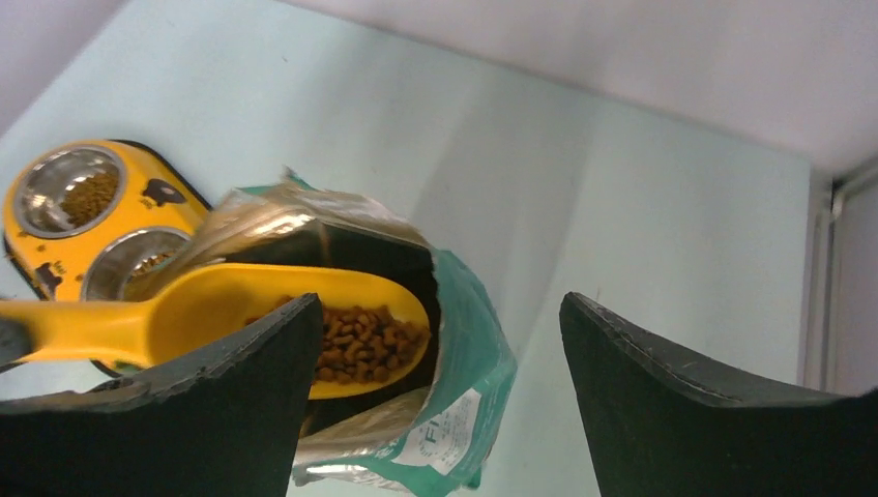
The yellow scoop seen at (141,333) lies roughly 12 centimeters from the fingertips.
